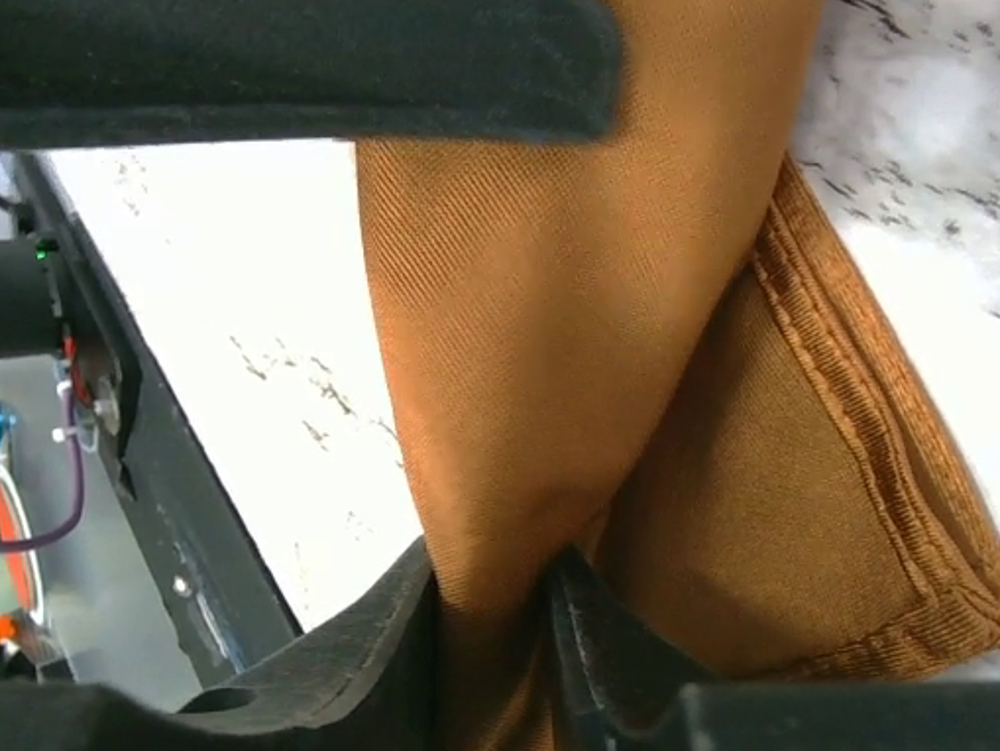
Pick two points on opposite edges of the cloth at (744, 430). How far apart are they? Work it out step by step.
True size ≈ 7.3 cm
Opposite edges: (406, 460), (934, 414)
Size in the image = √((934 - 406)² + (460 - 414)²) = 530 px
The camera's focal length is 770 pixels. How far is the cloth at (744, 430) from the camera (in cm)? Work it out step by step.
Distance = focal length × true size / size in the image = 770 × 7.3 / 530 = 10.6 cm
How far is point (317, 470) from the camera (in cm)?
24.0
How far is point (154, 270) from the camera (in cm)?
32.2
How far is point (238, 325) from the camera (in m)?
0.264
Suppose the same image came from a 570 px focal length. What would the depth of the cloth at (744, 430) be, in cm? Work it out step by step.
Distance = focal length × true size / size in the image = 570 × 7.3 / 530 = 7.9 cm
